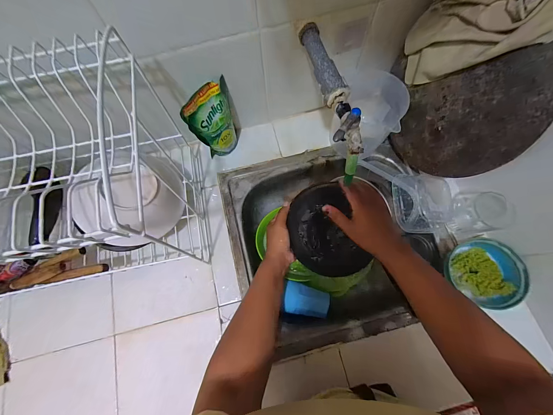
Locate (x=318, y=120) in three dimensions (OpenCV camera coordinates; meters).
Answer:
(0.100, -0.207, 0.572)

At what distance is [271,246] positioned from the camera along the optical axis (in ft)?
1.458

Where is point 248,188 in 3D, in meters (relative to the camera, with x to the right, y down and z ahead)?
(-0.063, -0.042, 0.535)

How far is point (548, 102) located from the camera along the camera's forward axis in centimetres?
29.9

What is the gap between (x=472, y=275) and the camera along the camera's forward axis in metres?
0.426

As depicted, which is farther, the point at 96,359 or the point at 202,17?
the point at 202,17

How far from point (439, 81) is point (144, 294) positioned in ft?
2.170

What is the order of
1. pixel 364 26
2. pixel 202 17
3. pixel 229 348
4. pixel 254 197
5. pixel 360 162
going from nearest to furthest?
pixel 229 348 → pixel 364 26 → pixel 360 162 → pixel 254 197 → pixel 202 17

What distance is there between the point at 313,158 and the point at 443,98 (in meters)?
0.256

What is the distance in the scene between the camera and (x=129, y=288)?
1.581 feet

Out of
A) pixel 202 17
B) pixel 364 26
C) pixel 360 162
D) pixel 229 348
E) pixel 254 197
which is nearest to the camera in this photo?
pixel 229 348

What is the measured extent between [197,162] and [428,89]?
18.50 inches

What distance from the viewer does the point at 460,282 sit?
430mm

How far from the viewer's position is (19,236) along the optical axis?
41.2 cm

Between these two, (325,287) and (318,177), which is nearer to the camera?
(325,287)

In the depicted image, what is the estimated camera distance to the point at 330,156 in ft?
1.829

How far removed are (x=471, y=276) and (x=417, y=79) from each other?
0.357 metres

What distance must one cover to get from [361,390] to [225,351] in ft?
0.674

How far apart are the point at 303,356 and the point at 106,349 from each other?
1.173 feet

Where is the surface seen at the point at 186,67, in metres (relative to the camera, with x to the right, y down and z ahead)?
(-0.167, -0.261, 0.448)

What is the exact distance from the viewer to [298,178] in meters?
0.620

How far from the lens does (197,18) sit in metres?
1.004

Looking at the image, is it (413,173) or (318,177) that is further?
(318,177)
